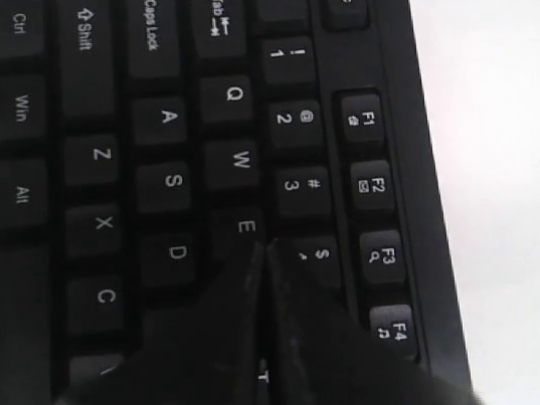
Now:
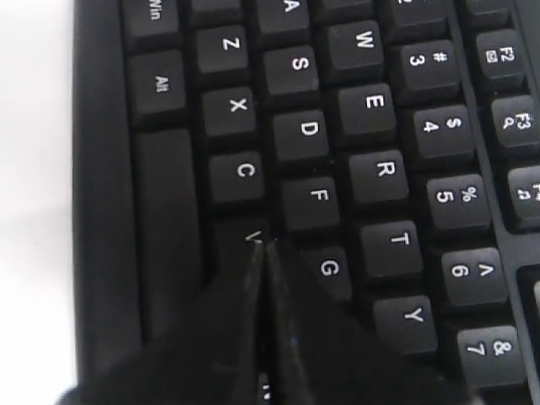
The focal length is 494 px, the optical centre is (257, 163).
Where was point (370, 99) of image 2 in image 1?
[242, 224]
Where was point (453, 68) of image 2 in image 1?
[325, 196]
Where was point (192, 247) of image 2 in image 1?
[42, 379]
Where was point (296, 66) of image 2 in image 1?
[168, 183]
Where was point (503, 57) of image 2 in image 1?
[374, 188]
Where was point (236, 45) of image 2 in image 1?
[108, 156]
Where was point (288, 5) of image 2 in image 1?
[165, 116]
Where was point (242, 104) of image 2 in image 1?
[109, 221]
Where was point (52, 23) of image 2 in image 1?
out of view
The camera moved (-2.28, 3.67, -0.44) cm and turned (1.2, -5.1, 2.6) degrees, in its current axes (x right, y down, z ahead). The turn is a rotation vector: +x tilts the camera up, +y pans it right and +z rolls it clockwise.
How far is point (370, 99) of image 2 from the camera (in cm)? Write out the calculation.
Same point in image 1: (242, 224)
Lens distortion: small
With the camera's turn undone = (242, 224) rotated by (-1.2, 5.1, -2.6) degrees = (289, 234)
Shift in y = 234 - 99 = 135 px
Pixels from centre = 234 - 163 = 71 px
Depth = (focal length * move down - pixels from centre * move ahead) / shift = (494 * 3.67 - 71 * (-0.44)) / 135 = (1812.98 - (-31.24)) / 135 = 1844.22 / 135 = 13.7 cm
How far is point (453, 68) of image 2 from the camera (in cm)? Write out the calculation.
Same point in image 1: (325, 196)
Lens distortion: small
With the camera's turn undone = (325, 196) rotated by (-1.2, 5.1, -2.6) degrees = (372, 203)
Shift in y = 203 - 68 = 135 px
Pixels from centre = 203 - 163 = 40 px
Depth = (focal length * move down - pixels from centre * move ahead) / shift = (494 * 3.67 - 40 * (-0.44)) / 135 = (1812.98 - (-17.6)) / 135 = 1830.58 / 135 = 13.6 cm
